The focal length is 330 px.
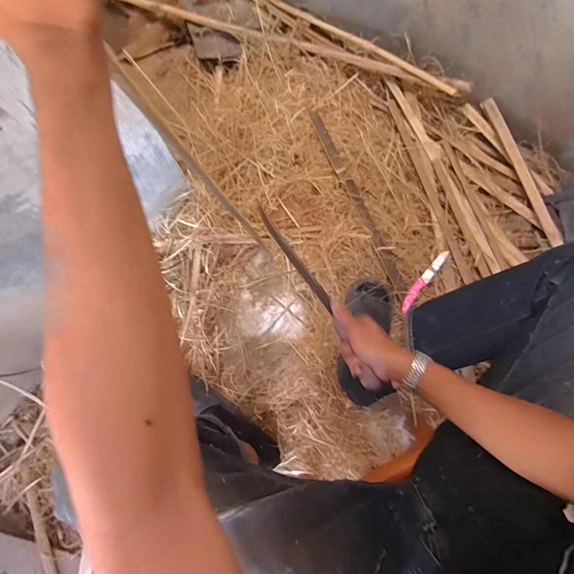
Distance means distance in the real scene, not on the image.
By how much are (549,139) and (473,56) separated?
28.6 cm

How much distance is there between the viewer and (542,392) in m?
0.454

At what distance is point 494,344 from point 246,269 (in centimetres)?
57.9

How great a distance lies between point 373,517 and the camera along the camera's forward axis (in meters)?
0.443

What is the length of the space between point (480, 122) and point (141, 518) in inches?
42.23

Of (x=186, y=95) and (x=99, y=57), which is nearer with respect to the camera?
(x=99, y=57)

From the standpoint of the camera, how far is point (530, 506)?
40.7 cm

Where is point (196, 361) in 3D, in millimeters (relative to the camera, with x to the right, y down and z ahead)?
(-214, 177, 777)

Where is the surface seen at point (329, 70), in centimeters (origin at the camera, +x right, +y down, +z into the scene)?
(11.4, -58.8, 89.1)

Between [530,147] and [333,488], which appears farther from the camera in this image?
[530,147]

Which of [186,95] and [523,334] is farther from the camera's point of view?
[186,95]

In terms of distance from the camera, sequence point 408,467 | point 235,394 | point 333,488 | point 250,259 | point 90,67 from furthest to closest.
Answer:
point 250,259
point 235,394
point 408,467
point 333,488
point 90,67

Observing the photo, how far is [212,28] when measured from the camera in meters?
0.996

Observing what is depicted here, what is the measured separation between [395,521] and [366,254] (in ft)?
1.828

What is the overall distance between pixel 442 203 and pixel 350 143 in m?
0.282

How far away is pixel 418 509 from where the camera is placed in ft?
1.415

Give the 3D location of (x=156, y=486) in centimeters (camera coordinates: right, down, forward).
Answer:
(-7.3, 11.2, 18.4)

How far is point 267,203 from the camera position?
85.9 cm

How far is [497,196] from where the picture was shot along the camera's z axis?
841 millimetres

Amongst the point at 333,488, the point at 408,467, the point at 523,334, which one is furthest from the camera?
the point at 408,467

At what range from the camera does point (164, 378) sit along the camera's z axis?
0.204 metres

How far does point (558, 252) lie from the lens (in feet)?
1.651

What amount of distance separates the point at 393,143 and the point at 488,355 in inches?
22.48
